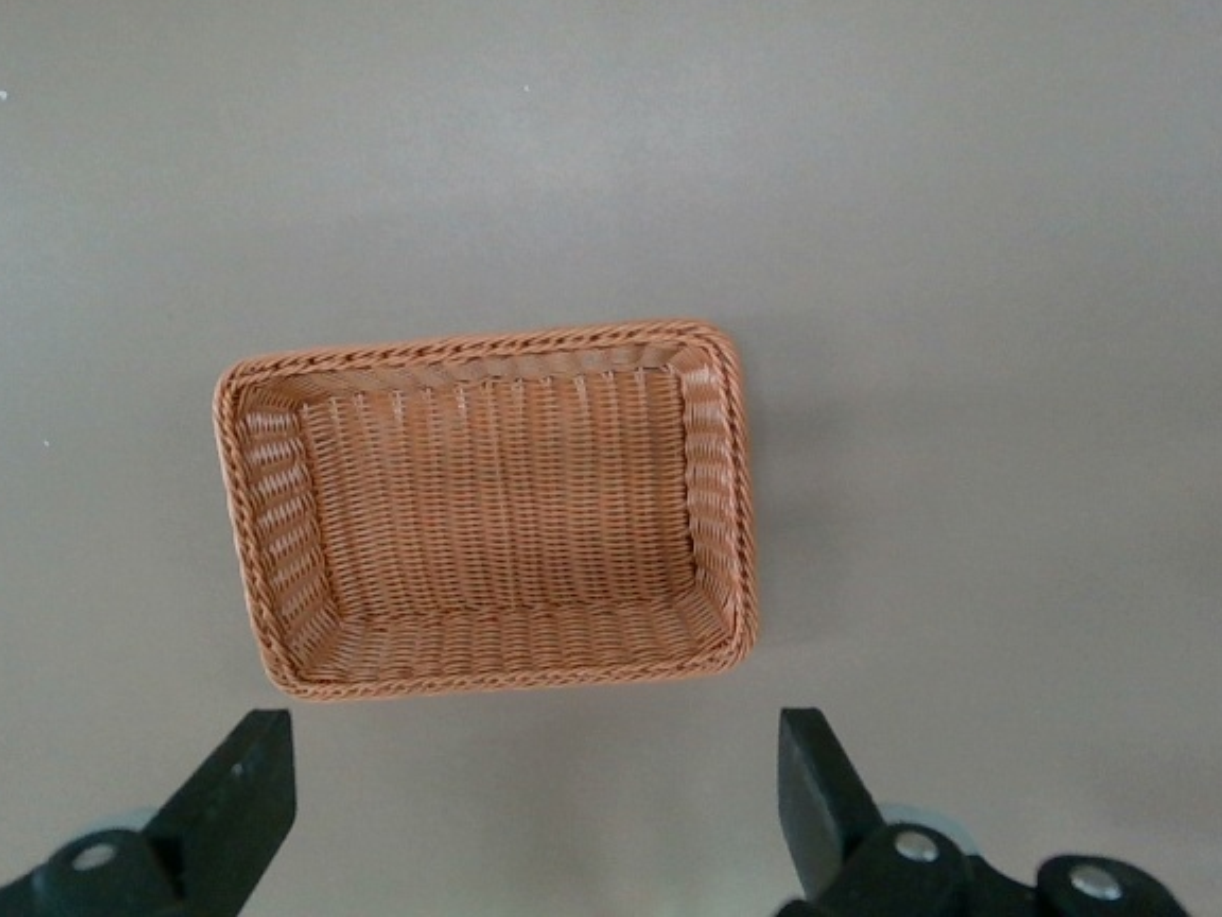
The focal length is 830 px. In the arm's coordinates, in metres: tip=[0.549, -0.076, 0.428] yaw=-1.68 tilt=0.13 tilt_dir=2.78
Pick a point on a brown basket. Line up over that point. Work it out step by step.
Brown basket: at (467, 512)
Where the gripper would land: (594, 376)
Offset right in the picture ~ -0.094 m
Offset up in the picture ~ -0.099 m
Picture right, in the arm's axes = (cos(yaw), sin(yaw)) = (cos(-1.68), sin(-1.68)) = (-0.109, -0.994)
Picture up, in the arm's axes = (-sin(yaw), cos(yaw)) = (0.994, -0.109)
Move = offset right * picture right + offset up * picture up = -0.094 * (-0.109, -0.994) + (-0.099) * (0.994, -0.109) = (-0.088, 0.104) m
New position = tip + move = (0.549, -0.076) + (-0.088, 0.104) = (0.461, 0.028) m
Distance to move = sqrt((-0.088)**2 + 0.104**2) = 0.136 m
Lined up to begin with (within 0.02 m)? 0.136 >= 0.02, so no
